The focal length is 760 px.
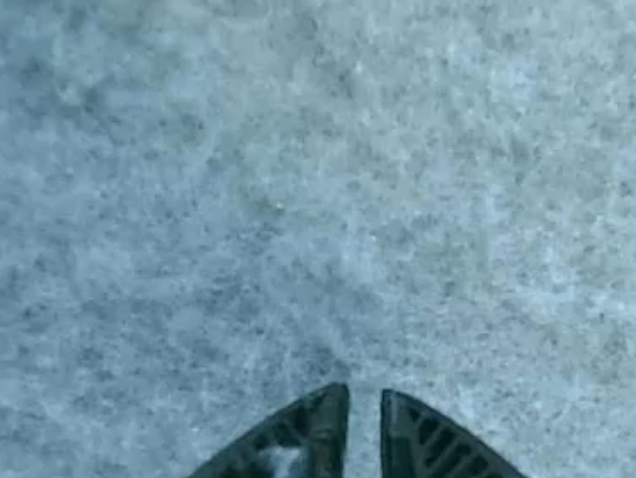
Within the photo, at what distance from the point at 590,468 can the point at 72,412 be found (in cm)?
8.9

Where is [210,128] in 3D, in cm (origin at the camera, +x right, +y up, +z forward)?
(-1.9, 2.0, 14.1)

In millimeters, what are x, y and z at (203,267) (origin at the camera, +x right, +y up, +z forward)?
(-20, -5, 137)

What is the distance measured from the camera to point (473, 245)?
13.6cm

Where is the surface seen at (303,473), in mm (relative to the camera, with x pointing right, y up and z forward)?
(-2, -32, 103)

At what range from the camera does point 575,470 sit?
13.0 cm

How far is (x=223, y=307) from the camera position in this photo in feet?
0.445

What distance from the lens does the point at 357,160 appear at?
5.46 inches

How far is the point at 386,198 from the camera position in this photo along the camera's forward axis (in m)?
0.138

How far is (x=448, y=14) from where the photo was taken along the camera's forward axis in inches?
5.61

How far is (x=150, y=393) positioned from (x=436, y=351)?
1.94 inches

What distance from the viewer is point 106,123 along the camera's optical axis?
142mm

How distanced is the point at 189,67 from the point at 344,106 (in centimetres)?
2.8

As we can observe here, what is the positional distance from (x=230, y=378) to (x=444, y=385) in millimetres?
37

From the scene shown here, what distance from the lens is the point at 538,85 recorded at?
0.459 ft

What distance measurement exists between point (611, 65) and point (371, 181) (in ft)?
0.166

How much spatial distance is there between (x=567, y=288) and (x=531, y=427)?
2.6 centimetres

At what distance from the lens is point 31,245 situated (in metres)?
0.139
